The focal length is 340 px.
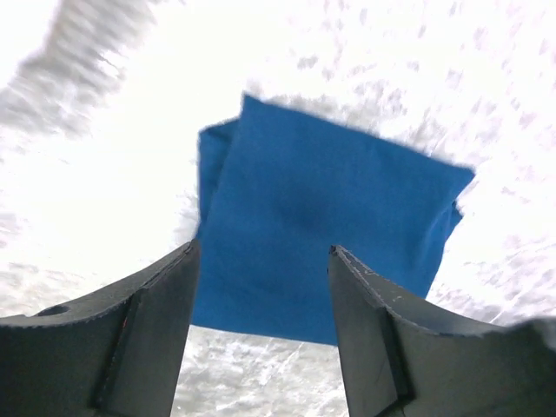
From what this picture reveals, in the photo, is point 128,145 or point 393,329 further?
point 128,145

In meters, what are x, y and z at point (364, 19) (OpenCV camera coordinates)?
(0.078, -0.169, 0.298)

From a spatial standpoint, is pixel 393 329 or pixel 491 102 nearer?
pixel 393 329

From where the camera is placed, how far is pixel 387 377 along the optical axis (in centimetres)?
7.0

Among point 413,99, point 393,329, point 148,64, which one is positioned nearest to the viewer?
point 393,329

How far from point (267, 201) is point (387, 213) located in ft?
0.366

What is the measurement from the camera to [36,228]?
28.3 cm

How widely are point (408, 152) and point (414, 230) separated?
74mm

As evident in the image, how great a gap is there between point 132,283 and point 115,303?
1.6 cm

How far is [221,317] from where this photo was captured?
305 mm

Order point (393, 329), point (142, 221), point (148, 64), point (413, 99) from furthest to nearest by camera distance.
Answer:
point (413, 99) > point (142, 221) > point (148, 64) > point (393, 329)

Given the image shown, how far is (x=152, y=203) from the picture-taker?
29.7 cm

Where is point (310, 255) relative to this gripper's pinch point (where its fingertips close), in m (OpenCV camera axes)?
(0.036, 0.023, 0.156)

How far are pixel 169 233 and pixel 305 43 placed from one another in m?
0.205

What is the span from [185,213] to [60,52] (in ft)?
0.518

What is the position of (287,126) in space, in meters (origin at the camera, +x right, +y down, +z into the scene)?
(0.010, -0.072, 0.291)

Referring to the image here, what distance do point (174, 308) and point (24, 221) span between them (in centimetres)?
24.3

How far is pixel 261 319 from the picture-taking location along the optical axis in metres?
0.314

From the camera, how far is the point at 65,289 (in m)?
0.298

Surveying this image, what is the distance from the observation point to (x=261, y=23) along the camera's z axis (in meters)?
0.283

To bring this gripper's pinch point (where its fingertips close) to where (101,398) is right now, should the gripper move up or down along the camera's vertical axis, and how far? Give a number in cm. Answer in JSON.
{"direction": "down", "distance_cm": 2.2}

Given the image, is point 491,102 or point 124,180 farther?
point 491,102

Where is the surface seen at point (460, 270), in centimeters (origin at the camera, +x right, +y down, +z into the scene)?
(20.2, 6.6, 37.1)

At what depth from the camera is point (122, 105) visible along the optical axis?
0.907 feet

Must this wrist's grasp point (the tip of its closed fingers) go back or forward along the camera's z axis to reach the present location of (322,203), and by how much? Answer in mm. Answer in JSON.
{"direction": "forward", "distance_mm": 151}

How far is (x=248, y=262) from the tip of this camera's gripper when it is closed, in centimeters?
15.0

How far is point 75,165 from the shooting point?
27.9 centimetres
